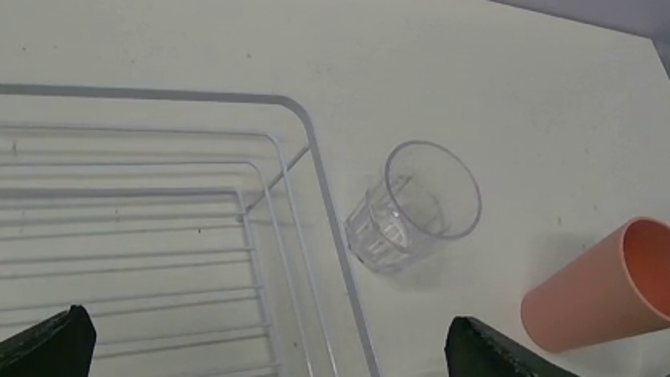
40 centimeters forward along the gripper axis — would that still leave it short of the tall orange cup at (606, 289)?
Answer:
no
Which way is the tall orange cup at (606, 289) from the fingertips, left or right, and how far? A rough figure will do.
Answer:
0.24 meters to the right
